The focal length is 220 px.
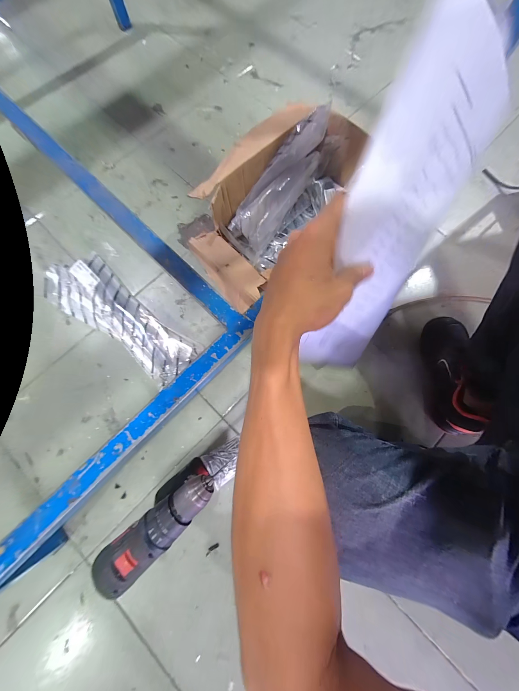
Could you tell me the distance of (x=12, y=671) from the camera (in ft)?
1.36

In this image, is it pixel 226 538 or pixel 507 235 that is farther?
pixel 507 235

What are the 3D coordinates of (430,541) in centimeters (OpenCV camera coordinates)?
(14.7, 16.9, 19.3)

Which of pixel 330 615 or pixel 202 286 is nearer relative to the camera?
pixel 330 615

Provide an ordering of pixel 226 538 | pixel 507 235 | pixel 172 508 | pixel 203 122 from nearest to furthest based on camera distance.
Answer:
pixel 172 508 → pixel 226 538 → pixel 507 235 → pixel 203 122

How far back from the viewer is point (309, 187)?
0.59 meters

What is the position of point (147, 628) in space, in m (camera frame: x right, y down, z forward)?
(-0.221, 0.558, 0.441)

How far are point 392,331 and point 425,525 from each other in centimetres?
49.2

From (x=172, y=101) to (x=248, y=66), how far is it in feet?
0.98

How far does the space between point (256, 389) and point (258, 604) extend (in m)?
0.12

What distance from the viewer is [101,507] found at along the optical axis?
484 millimetres

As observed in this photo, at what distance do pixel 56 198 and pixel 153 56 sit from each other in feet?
1.88

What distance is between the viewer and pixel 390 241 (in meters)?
0.23

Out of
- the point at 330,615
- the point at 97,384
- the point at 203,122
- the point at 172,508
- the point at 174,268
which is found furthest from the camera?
the point at 203,122

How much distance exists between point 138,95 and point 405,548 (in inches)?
48.80

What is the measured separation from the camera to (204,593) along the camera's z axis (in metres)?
0.45

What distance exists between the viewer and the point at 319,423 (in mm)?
236

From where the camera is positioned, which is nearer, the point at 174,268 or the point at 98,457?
the point at 98,457

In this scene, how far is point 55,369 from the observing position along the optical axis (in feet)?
1.82

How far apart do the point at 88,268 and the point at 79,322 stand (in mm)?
143

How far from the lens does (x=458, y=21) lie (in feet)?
0.49

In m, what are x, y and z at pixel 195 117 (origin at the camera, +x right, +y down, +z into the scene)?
(-0.207, -0.742, 0.729)

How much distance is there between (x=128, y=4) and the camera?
0.80 meters
